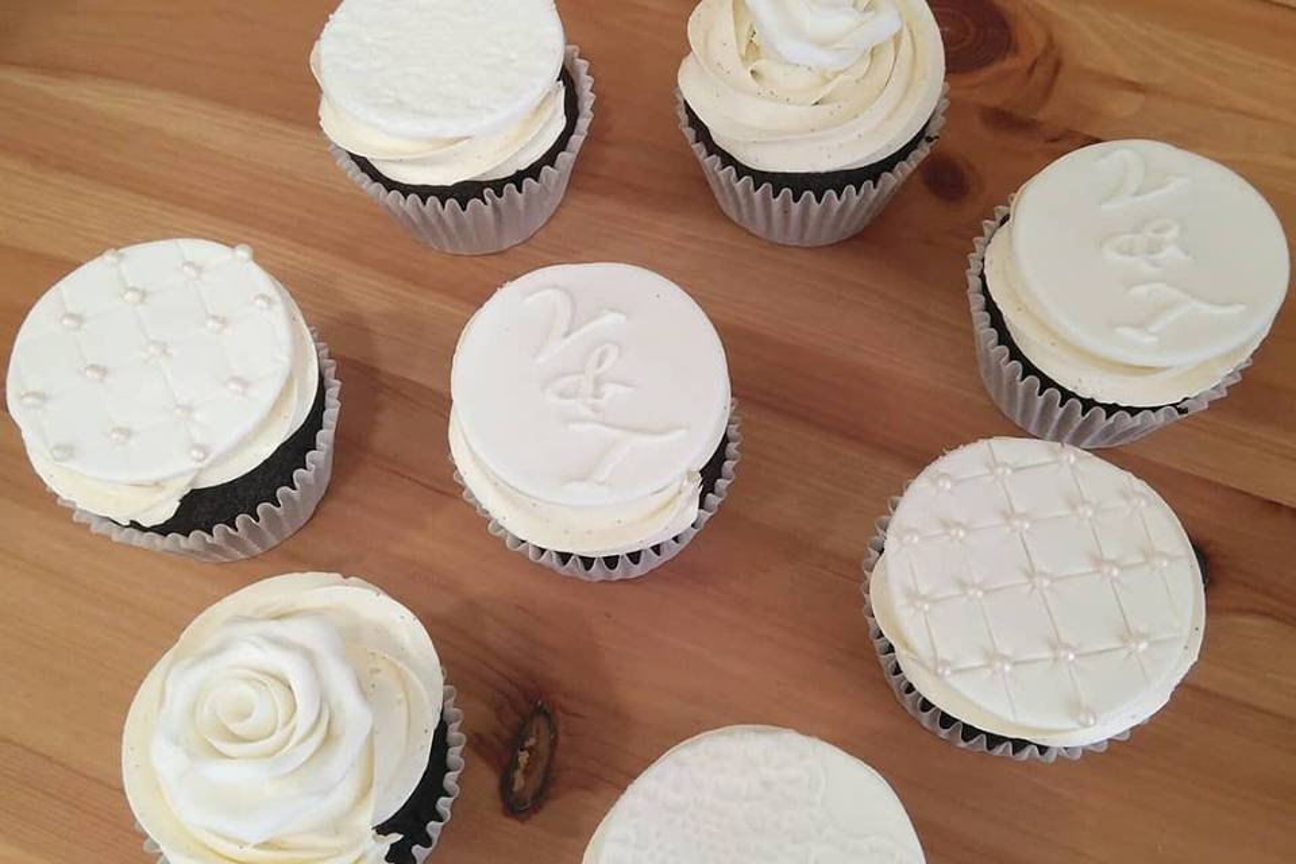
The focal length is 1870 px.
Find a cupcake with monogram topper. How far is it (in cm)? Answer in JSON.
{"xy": [593, 417], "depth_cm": 39.4}
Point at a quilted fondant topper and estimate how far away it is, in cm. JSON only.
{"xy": [150, 359], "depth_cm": 40.1}
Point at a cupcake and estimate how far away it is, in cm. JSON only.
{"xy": [1032, 601], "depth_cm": 37.8}
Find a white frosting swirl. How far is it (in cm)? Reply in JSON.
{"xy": [208, 475], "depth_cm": 39.9}
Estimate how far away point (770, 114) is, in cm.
42.9
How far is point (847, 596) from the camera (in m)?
0.422
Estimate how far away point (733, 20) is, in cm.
43.3
